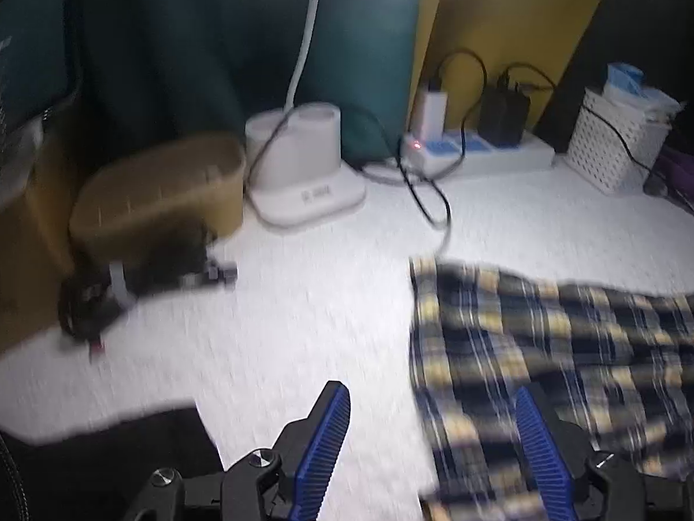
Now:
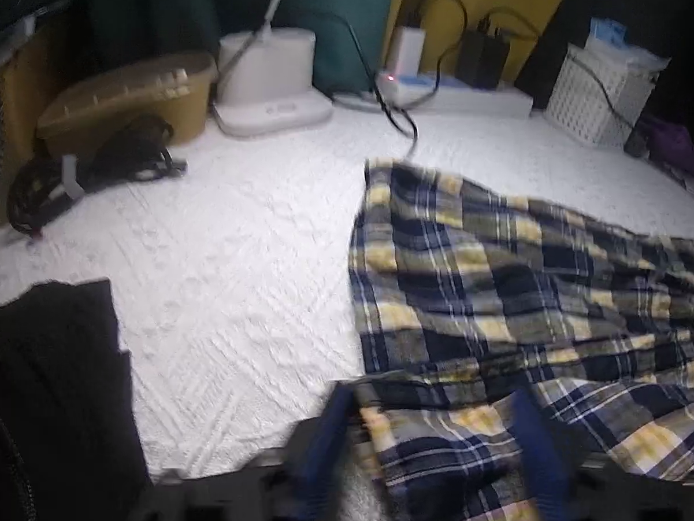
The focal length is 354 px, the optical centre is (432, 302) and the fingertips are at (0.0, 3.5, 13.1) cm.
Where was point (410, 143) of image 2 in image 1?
[446, 229]
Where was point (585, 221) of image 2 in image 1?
[609, 295]
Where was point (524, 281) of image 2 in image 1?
[557, 383]
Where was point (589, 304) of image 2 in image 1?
[610, 390]
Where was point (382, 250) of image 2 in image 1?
[438, 367]
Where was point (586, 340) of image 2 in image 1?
[607, 433]
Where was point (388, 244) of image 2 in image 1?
[443, 360]
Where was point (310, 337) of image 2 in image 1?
[388, 449]
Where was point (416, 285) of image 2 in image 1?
[468, 393]
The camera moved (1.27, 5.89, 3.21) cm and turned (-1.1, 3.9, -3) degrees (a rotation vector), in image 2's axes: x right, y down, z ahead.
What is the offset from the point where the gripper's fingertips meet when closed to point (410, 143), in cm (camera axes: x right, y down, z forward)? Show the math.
Match in image 1: (446, 229)
Lens distortion: too large to triangulate
Depth: about 27.5 cm
Right of the camera: about -1.8 cm
Down from the camera: about -13.3 cm
Offset = (right, down, depth) - fingertips = (-1.8, -13.3, 27.5) - (0.0, 3.5, 13.1) = (-1.8, -16.8, 14.4) cm
Between the fingers? no
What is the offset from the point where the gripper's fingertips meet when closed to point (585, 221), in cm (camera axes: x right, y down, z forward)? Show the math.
Match in image 1: (609, 295)
Lens distortion: too large to triangulate
Depth: about 23.8 cm
Right of the camera: about 11.2 cm
Down from the camera: about -6.0 cm
Offset = (right, down, depth) - fingertips = (11.2, -6.0, 23.8) - (0.0, 3.5, 13.1) = (11.2, -9.5, 10.7) cm
Between the fingers? no
